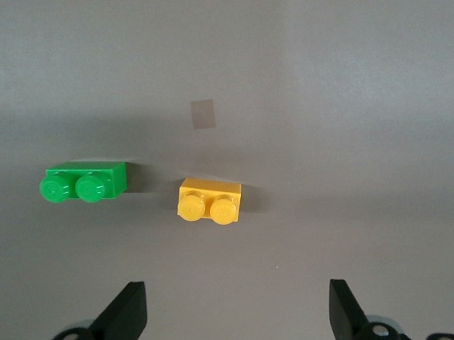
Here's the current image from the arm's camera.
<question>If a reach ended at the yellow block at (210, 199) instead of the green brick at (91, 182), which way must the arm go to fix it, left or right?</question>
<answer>left</answer>
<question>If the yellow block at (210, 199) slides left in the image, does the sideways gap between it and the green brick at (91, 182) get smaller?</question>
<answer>yes</answer>
